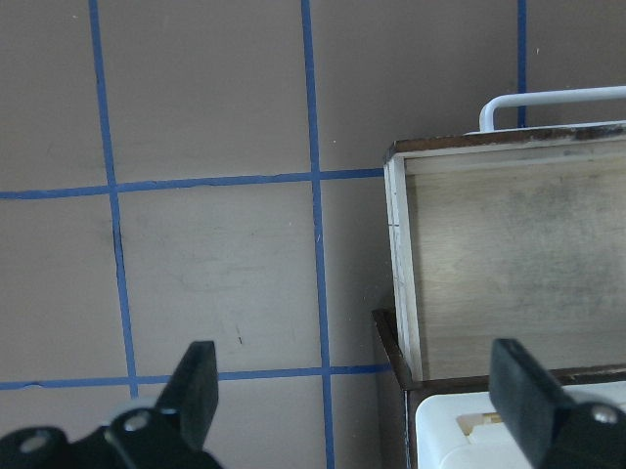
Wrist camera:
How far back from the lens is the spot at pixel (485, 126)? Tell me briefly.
Somewhere near 38.2 cm.
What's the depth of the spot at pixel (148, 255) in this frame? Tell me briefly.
Estimated at 54.5 cm.
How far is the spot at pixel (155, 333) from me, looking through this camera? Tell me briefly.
Roughly 55.5 cm from the viewpoint.
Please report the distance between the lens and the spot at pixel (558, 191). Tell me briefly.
Somewhere near 41.9 cm.
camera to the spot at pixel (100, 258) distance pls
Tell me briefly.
Depth: 54.6 cm.
